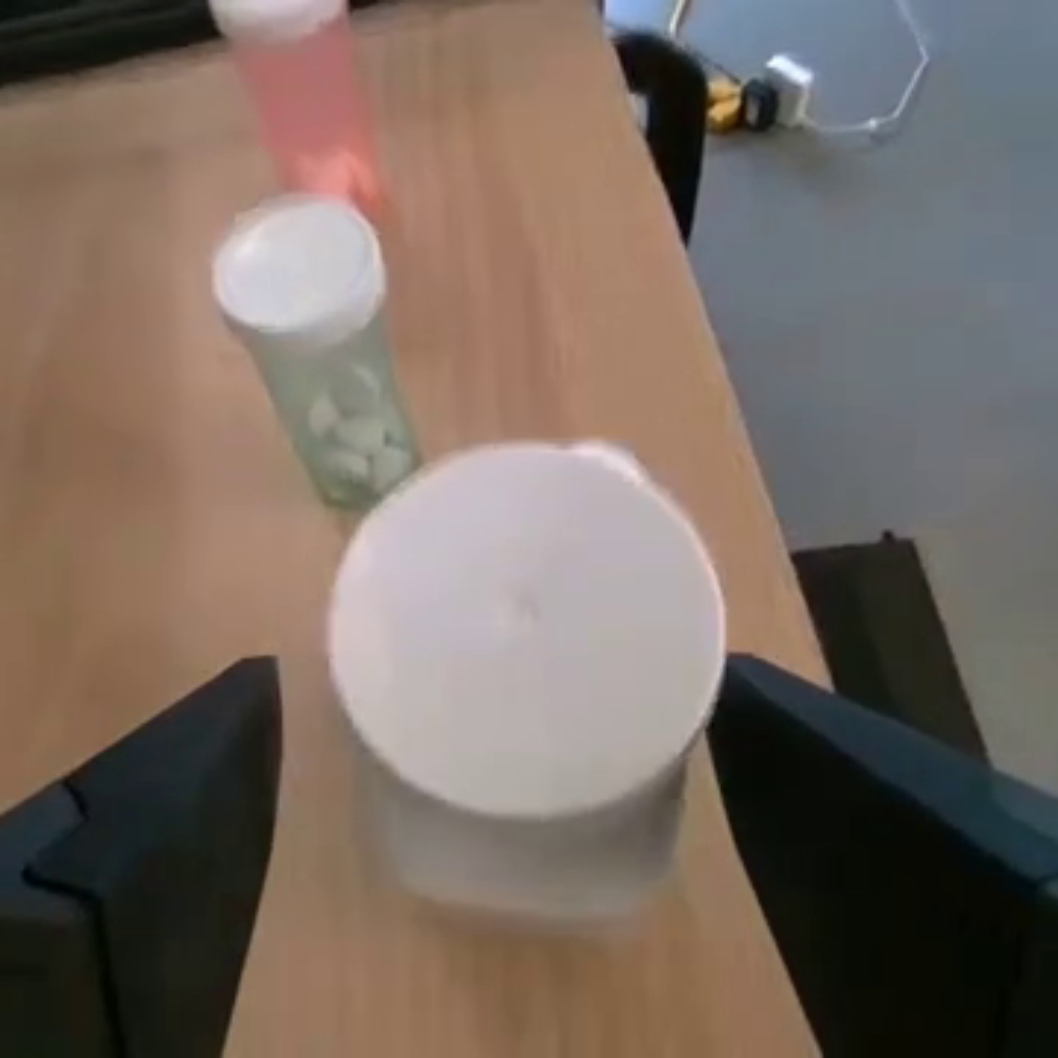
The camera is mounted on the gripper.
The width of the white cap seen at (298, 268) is 2.7 centimetres.
